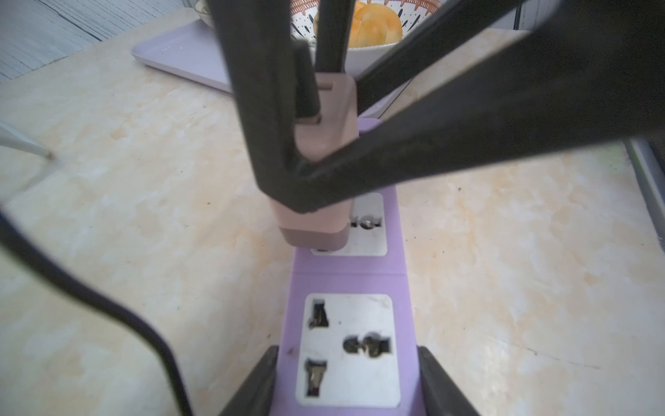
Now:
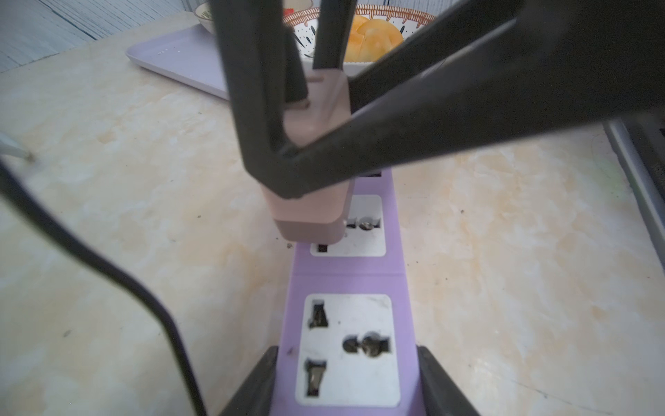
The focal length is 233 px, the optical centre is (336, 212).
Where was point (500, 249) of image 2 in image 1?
[496, 223]
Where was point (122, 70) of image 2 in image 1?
[128, 69]
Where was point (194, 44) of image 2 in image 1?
[195, 39]
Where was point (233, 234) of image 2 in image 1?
[241, 218]
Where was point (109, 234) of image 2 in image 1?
[127, 222]
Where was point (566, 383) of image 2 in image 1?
[556, 342]
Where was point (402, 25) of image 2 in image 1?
[400, 8]
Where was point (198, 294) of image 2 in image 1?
[211, 272]
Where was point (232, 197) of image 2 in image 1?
[238, 184]
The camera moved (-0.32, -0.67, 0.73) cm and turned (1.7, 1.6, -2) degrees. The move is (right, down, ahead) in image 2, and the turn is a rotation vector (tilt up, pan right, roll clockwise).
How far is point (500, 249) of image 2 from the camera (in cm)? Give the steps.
Same point in image 1: (496, 223)
Lens distortion: small
Without the rotation = (496, 223) rotated by (-1.7, -1.6, 2) degrees = (486, 235)
Disparity in x = 486 - 500 = -14 px
Pixels from centre = 486 - 336 = 150 px
Depth = (focal length × move right - pixels from centre × move ahead) / disparity = (233 × (-0.32) - 150 × 0.73) / (-14) = (-74.56 - 109.5) / (-14) = -184.06 / (-14) = 13.1 cm
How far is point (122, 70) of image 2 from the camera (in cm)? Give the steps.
Same point in image 1: (128, 69)
Lens distortion: small, but non-square pixels can throw off triangulation
Estimated depth ≈ 27.7 cm
